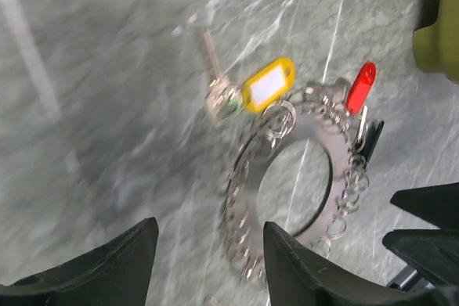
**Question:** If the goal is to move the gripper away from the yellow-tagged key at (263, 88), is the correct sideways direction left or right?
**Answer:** left

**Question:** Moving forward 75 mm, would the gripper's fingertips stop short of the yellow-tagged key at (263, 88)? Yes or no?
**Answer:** yes

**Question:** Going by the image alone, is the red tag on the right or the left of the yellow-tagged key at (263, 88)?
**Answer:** right

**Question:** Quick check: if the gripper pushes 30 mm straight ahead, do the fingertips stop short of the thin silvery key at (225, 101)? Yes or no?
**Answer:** yes

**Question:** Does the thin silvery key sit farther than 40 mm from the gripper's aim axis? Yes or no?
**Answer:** no

